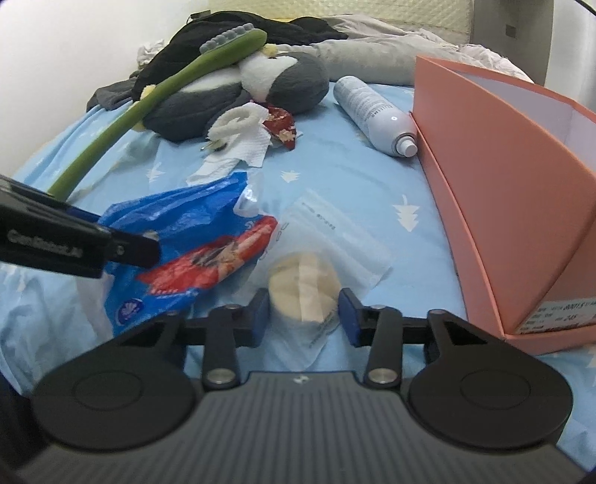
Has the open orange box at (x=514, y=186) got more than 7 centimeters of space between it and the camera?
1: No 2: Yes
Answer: 2
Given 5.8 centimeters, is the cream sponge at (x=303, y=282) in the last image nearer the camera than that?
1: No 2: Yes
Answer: 1
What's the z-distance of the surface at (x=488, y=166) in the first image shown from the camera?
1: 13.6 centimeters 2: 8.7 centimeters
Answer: 1
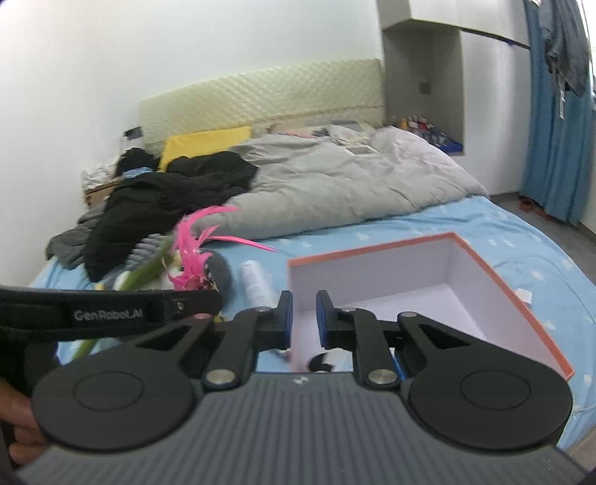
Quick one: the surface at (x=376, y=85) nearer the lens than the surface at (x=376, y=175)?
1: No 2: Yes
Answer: 1
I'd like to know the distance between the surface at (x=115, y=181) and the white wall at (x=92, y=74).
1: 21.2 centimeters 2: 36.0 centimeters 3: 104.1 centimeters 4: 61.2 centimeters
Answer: 3
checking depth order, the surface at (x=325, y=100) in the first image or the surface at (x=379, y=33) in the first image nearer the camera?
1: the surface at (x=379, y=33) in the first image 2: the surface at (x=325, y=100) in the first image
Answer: 2
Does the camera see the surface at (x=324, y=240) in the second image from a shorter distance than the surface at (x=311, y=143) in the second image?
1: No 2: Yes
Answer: 2
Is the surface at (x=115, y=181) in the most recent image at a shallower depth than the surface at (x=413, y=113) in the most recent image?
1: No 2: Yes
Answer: 2
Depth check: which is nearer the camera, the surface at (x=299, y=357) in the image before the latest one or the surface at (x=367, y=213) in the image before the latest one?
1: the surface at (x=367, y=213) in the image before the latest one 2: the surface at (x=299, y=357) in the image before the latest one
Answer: 2
